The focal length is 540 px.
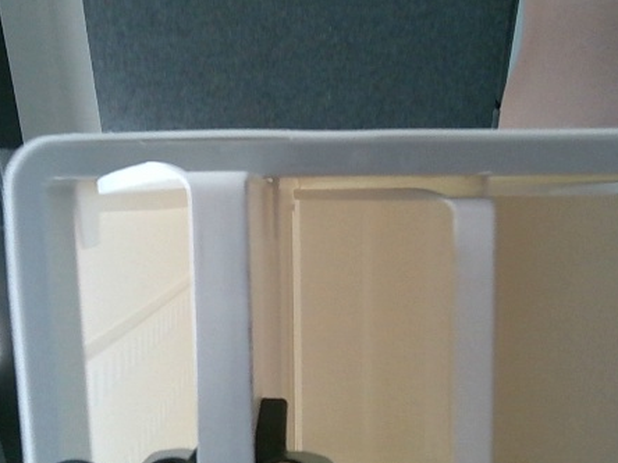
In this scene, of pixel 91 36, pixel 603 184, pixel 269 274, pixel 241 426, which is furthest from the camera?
pixel 91 36

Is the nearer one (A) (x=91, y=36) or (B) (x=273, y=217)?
(B) (x=273, y=217)

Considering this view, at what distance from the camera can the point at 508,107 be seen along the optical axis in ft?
1.864

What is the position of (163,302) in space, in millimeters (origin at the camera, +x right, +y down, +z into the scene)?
(-61, 30, 224)

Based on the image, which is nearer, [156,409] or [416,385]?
[416,385]

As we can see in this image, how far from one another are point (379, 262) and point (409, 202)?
0.076 ft

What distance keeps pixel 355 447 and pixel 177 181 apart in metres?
0.116

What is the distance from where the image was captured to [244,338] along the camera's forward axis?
11.7cm

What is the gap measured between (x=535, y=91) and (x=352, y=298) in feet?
1.318

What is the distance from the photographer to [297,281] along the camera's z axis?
0.595ft

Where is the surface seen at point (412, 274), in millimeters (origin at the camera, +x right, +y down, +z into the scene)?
(34, 14, 180)

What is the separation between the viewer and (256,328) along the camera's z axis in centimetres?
12.4

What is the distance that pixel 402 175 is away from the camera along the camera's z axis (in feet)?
0.510

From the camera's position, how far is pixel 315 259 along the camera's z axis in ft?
0.594

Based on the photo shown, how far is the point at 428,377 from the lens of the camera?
185 mm

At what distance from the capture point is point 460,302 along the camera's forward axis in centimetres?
16.2

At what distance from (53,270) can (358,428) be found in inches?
4.52
